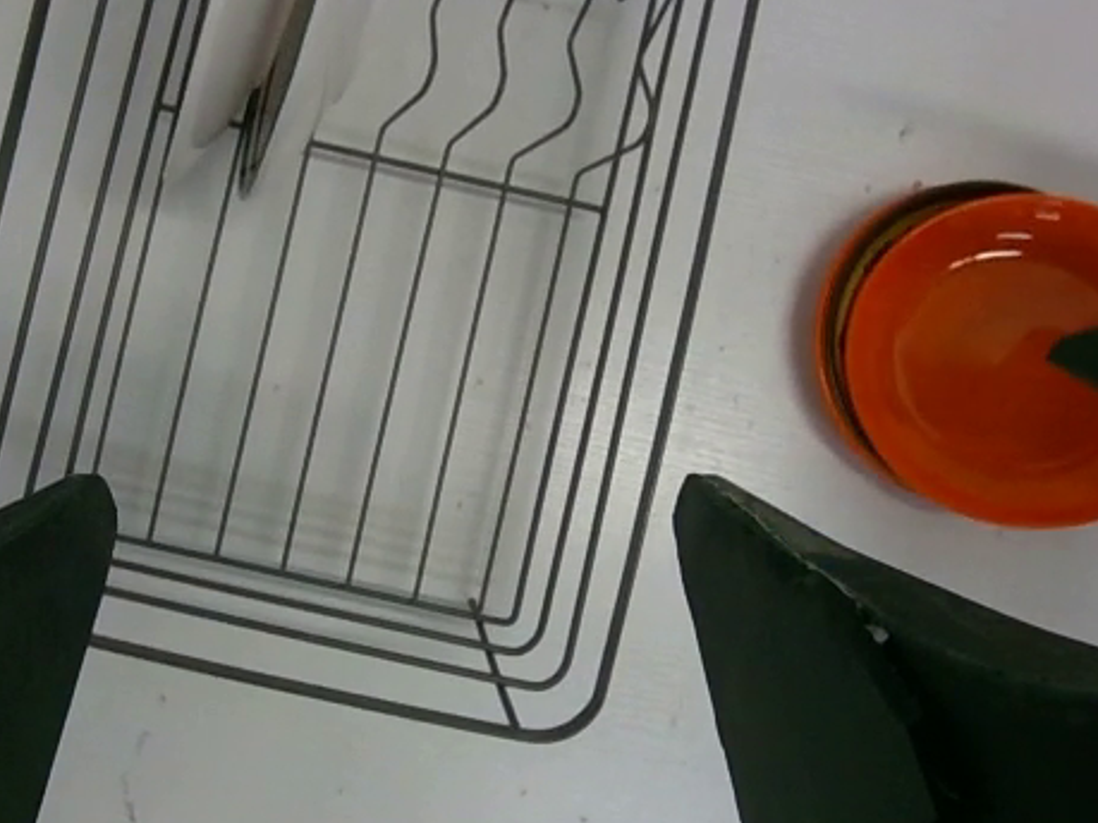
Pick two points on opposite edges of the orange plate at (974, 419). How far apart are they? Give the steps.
Actual span ≈ 15.1 cm
Edge pixels: (1014, 194), (1014, 525)
Span in the image = 525 - 194 = 331 px
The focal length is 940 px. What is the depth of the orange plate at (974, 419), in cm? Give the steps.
Distance from the camera = focal length * actual span / span in the image = 940 * 15.1 / 331 = 42.9 cm
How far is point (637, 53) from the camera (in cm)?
44.1
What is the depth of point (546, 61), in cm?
43.9
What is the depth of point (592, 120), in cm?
44.0
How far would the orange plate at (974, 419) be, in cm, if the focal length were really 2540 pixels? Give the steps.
Distance from the camera = focal length * actual span / span in the image = 2540 * 15.1 / 331 = 115.9 cm
